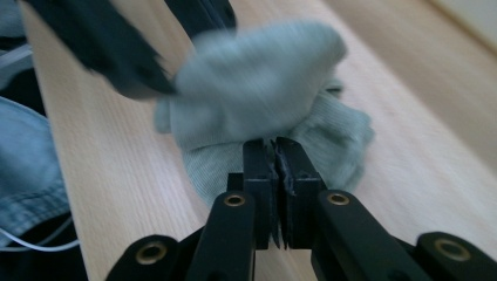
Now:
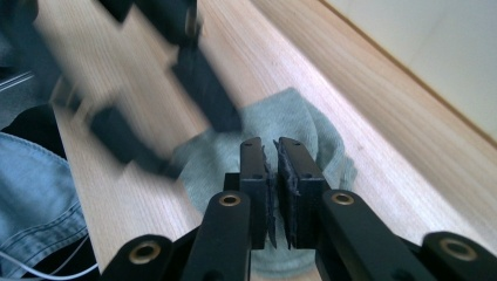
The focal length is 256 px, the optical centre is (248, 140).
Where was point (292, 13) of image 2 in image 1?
out of view
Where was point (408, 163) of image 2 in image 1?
[452, 132]
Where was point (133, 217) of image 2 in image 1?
[120, 185]
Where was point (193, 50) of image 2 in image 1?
moved
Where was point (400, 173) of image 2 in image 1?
[441, 145]
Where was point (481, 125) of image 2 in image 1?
out of view
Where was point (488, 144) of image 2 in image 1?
out of view
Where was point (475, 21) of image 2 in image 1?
out of view
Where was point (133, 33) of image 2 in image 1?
out of view
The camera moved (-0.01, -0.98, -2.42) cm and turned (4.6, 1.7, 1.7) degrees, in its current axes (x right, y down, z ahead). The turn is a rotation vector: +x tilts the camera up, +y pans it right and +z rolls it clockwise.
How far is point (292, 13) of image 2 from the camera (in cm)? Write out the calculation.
Match in image 1: out of view, so can't triangulate
Depth ≈ 20.0 cm
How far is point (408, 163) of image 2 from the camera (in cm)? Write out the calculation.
Match in image 1: (452, 132)
Lens distortion: small
With the camera's turn undone = (452, 132) rotated by (-4.6, -1.7, -1.7) degrees = (440, 147)
Disparity in x = 440 - 408 = 32 px
Pixels from centre = 440 - 248 = 192 px
Depth = (focal length · move right - pixels from centre · move ahead) / disparity = (256 · (-0.01) - 192 · (-2.42)) / 32 = (-2.56 - (-464.64)) / 32 = 462.08 / 32 = 14.4 cm
